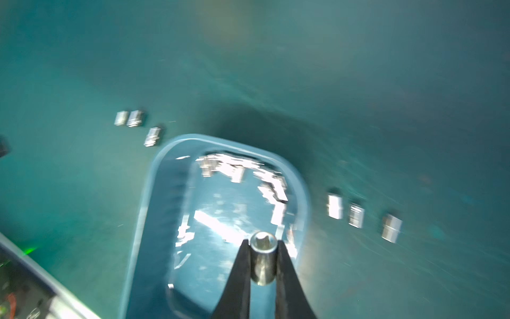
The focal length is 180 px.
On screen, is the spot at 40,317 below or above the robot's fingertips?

below

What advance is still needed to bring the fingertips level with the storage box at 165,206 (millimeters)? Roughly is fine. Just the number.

111

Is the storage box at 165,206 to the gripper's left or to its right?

left

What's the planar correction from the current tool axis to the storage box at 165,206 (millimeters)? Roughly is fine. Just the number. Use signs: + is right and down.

[-113, 67]

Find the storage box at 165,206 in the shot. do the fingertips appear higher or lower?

lower

